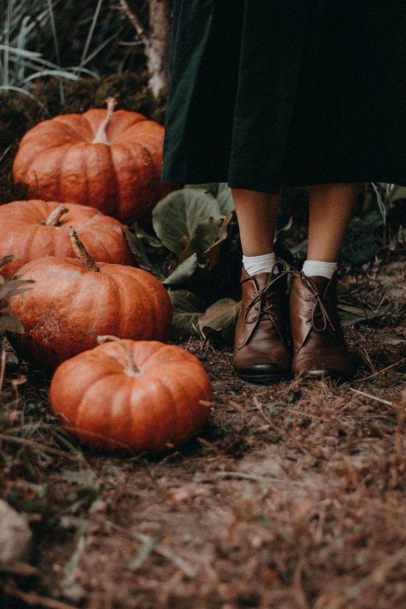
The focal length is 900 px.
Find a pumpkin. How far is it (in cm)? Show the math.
Position in the image: (85, 306)
Endpoints: (11, 313), (169, 297)
Size in the image = sqrt((169 - 11)^2 + (313 - 297)^2) = 159 px
Real size ≈ 22.5 cm
Depth = focal length * real size / size in the image = 900 * 22.5 / 159 = 127.4 cm
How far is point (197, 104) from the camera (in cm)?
127.0
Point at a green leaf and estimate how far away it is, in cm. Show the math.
Position in the image: (187, 220)
Endpoints: (155, 231), (219, 208)
Size in the image = sqrt((219 - 155)^2 + (231 - 208)^2) = 68 px
Real size ≈ 12.1 cm
Depth = focal length * real size / size in the image = 900 * 12.1 / 68 = 160.1 cm
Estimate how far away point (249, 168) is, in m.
1.215
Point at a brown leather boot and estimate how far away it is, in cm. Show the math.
Position in the image: (263, 328)
Endpoints: (259, 383), (277, 262)
Size in the image = sqrt((277 - 259)^2 + (383 - 262)^2) = 122 px
Real size ≈ 18.1 cm
Depth = focal length * real size / size in the image = 900 * 18.1 / 122 = 133.5 cm
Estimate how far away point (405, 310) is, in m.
1.587
